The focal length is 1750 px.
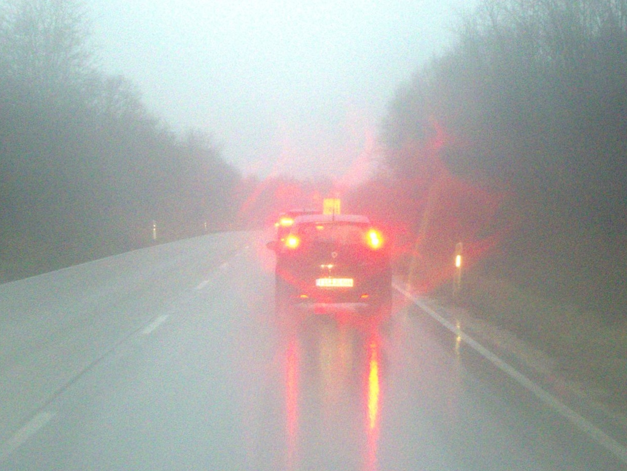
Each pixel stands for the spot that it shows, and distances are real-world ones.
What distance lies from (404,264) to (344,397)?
1974mm

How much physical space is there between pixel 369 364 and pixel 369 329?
1.57 feet

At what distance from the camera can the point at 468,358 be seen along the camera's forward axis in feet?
101

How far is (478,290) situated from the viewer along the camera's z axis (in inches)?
1219

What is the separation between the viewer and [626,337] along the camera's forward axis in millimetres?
22313

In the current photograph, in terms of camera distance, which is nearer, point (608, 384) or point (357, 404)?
point (608, 384)

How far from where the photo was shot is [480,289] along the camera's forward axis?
102 ft

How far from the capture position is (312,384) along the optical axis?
23.7 m

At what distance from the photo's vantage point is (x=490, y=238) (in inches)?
1219

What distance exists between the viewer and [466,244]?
1220 inches

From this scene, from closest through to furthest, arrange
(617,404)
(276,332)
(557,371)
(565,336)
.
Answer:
1. (617,404)
2. (557,371)
3. (565,336)
4. (276,332)

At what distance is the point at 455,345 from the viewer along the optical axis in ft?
101

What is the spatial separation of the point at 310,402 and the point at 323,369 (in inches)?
18.7

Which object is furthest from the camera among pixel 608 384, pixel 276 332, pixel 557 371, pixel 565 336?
pixel 276 332

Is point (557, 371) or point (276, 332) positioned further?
point (276, 332)

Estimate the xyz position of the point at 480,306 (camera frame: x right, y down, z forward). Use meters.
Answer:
(2.95, 1.24, 30.96)

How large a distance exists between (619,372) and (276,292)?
27.2 feet

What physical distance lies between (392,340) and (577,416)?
10806 millimetres

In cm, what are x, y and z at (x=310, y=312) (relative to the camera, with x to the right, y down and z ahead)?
(-4, 104, 2382)

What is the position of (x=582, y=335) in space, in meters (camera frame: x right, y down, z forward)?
(3.28, 1.20, 21.31)

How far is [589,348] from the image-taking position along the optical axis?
1870 centimetres

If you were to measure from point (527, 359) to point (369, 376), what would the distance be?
4.99 meters

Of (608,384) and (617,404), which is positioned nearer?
(617,404)
